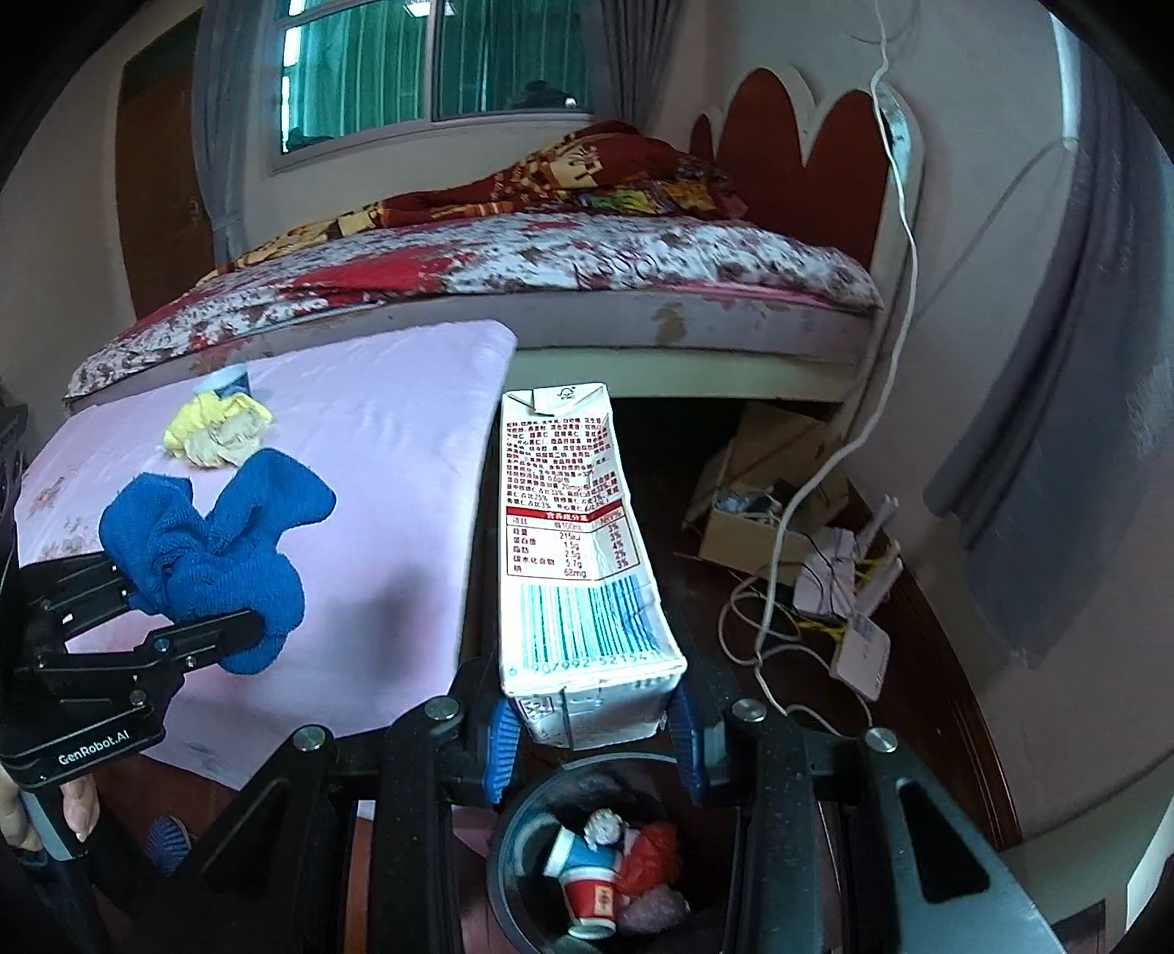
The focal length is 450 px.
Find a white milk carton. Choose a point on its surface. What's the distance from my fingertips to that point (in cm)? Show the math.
Where the fingertips would meet: at (595, 631), depth ≈ 12.9 cm
White milk carton: at (580, 549), depth ≈ 10.4 cm
Forward = object depth - fingertip depth = 10.4 - 12.9 = -2.5 cm
Right of the fingertips ≈ -0.4 cm
Down from the fingertips ≈ -2.7 cm
Distance = √(forward² + right² + down²) = √((-2.5)² + (-0.4)² + (-2.7)²) = 3.7 cm
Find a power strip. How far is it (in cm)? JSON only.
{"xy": [858, 647], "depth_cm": 64.3}
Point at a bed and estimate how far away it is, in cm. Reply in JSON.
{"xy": [513, 271], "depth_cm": 60.5}
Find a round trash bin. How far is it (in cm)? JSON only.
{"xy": [513, 867], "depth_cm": 31.0}
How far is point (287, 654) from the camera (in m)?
0.212
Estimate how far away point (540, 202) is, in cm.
120.0
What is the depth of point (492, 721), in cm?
7.7
